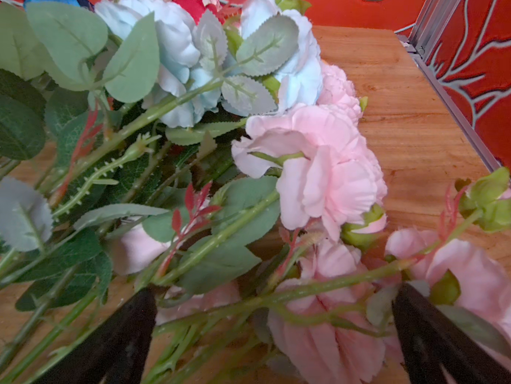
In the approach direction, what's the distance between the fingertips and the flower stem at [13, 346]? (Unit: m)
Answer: I'd say 0.018 m.
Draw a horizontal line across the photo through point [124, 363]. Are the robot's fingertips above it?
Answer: Yes.
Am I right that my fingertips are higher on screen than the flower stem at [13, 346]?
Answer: Yes.
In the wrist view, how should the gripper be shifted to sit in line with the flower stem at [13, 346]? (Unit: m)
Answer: 0.142 m to the left and 0.061 m down should do it.
